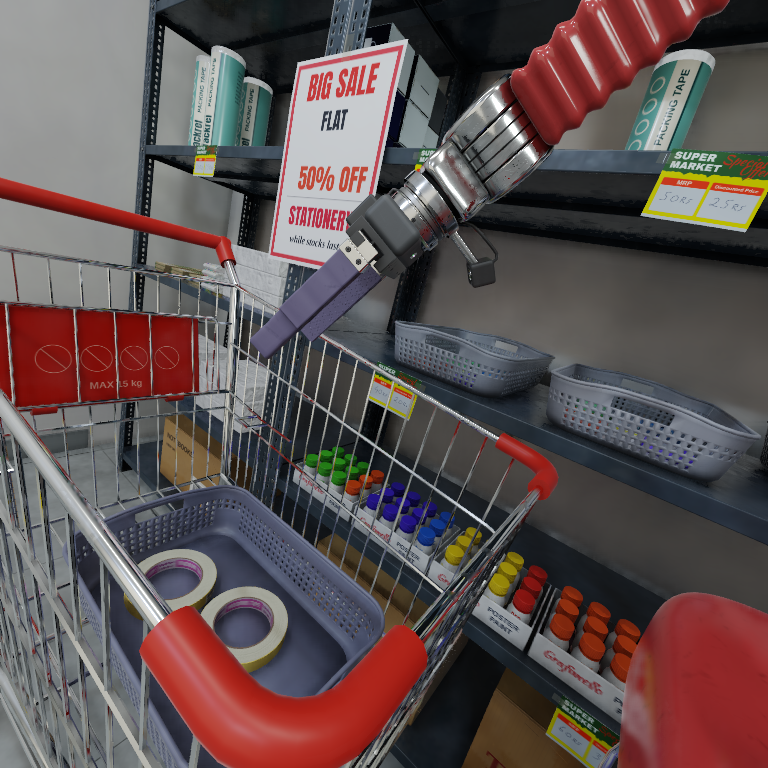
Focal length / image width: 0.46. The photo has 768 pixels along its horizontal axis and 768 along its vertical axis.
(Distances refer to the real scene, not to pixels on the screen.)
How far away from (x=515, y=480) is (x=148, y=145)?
159.7 cm

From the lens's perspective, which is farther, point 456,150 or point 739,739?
point 456,150

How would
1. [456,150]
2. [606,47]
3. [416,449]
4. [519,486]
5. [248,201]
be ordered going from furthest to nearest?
[248,201]
[416,449]
[519,486]
[456,150]
[606,47]

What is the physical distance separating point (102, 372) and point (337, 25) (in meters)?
0.812

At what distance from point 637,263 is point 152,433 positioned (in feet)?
6.902

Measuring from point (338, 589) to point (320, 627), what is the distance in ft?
0.200

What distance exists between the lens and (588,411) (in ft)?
1.834

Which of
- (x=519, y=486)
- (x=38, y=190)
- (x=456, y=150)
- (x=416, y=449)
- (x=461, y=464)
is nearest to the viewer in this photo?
(x=456, y=150)

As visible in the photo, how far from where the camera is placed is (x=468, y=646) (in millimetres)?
1071

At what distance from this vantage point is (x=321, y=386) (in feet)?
5.017

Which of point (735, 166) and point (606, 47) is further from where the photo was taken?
point (735, 166)

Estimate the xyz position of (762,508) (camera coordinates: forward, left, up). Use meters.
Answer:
(0.475, -0.482, -0.158)

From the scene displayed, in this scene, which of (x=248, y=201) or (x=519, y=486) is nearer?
(x=519, y=486)

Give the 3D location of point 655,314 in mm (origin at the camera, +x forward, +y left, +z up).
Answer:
(875, -636, 163)

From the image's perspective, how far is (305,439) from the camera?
1.214 metres

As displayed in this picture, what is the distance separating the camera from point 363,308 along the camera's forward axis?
1.376 m

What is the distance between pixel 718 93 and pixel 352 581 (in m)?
1.196

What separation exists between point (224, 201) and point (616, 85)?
187.5 cm

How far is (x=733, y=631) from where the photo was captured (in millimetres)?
266

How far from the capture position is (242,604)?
549 millimetres

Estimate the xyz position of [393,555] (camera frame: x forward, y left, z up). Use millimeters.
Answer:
(792, -20, -364)

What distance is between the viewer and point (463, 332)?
3.432ft

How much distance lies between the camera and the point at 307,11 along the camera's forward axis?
39.47 inches
